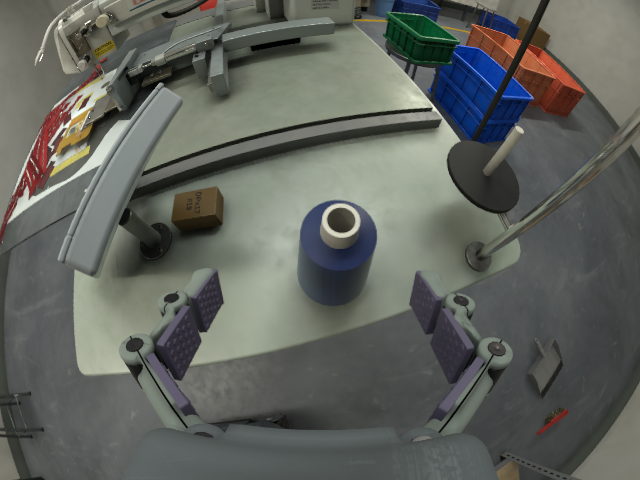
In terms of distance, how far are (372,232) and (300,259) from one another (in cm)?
6.1

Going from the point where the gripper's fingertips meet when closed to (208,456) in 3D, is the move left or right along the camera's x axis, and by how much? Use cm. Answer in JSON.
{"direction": "left", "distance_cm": 1.9}

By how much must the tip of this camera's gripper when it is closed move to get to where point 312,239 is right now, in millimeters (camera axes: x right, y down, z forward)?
(-3, -26, 38)

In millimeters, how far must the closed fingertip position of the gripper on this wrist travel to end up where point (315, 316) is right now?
137

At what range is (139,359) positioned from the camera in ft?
0.226

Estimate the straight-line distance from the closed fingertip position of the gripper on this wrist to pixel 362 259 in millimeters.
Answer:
48

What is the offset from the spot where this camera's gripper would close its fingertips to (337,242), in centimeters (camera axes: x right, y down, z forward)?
(1.3, -2.4, 2.6)

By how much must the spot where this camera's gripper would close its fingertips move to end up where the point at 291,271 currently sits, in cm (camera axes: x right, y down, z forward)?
(-2.9, 0.9, 14.5)

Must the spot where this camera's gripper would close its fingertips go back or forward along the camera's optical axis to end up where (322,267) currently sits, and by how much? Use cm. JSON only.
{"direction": "forward", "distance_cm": 3.4}

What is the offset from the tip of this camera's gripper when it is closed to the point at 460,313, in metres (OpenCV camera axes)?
(0.062, 0.006, -0.041)

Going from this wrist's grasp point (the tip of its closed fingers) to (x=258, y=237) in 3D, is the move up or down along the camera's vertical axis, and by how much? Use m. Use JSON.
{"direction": "up", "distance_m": 0.029}

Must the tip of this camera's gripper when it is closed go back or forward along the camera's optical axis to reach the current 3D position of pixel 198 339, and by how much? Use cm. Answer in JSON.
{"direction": "back", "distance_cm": 3.2}

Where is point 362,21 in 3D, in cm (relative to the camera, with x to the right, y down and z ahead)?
(47.3, -243.4, 215.3)

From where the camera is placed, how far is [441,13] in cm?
258.1

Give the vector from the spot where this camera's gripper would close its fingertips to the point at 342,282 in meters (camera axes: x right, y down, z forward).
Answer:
(0.019, 0.006, 0.054)

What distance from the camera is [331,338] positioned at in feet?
3.199

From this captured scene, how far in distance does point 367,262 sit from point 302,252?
47mm

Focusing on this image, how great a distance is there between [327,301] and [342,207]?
0.359 feet

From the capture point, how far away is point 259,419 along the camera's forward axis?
797 mm

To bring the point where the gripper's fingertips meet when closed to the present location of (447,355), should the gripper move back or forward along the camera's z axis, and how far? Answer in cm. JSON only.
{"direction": "back", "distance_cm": 4.6}
